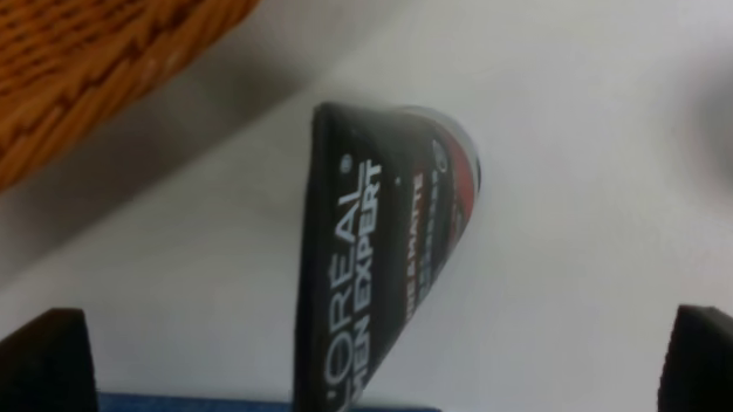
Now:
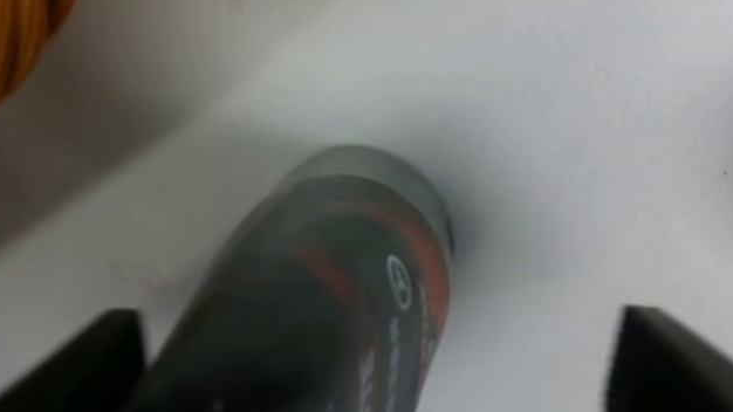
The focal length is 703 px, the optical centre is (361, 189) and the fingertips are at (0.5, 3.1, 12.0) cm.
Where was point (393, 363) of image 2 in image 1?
[433, 197]
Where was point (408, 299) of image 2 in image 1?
[444, 168]
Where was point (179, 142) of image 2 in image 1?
[295, 103]
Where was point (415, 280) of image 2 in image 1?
[449, 164]
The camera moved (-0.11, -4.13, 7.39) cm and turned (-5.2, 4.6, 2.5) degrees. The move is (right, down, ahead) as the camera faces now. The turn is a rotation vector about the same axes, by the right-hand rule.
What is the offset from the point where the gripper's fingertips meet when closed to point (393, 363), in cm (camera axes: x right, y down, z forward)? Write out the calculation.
In image 1: (433, 197)
Lens distortion: small
Without the rotation = (433, 197) rotated by (5.2, -4.6, -2.5) degrees = (375, 131)
Disparity in y = 131 - 363 = -232 px
Pixels from centre = 131 - 189 = -58 px
Depth = (focal length × move down - pixels from centre × move ahead) / disparity = (703 × (-4.13) - (-58) × 7.39) / (-232) = (-2903.39 - (-428.62)) / (-232) = -2474.77 / (-232) = 10.7 cm
Right of the camera = (x - centre x) × depth / focal length = (393 - 361) × 10.7 / 703 = 0.5 cm
Down from the camera = (y - centre y) × depth / focal length = (363 - 189) × 10.7 / 703 = 2.6 cm
Offset = (right, down, depth) - fingertips = (0.5, 2.6, 10.7) - (0.5, 3.1, 12.0) = (0.0, -0.5, -1.3) cm
Between the fingers? yes
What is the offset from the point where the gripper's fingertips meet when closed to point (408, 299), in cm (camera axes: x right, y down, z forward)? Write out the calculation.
In image 1: (444, 168)
Lens distortion: small
Without the rotation = (444, 168) rotated by (5.2, -4.6, -2.5) degrees = (385, 102)
Disparity in y = 102 - 299 = -197 px
Pixels from centre = 102 - 189 = -87 px
Depth = (focal length × move down - pixels from centre × move ahead) / disparity = (703 × (-4.13) - (-87) × 7.39) / (-197) = (-2903.39 - (-642.93)) / (-197) = -2260.46 / (-197) = 11.5 cm
Right of the camera = (x - centre x) × depth / focal length = (408 - 361) × 11.5 / 703 = 0.8 cm
Down from the camera = (y - centre y) × depth / focal length = (299 - 189) × 11.5 / 703 = 1.8 cm
Offset = (right, down, depth) - fingertips = (0.8, 1.8, 11.5) - (0.5, 3.1, 12.0) = (0.3, -1.3, -0.5) cm
Between the fingers? maybe
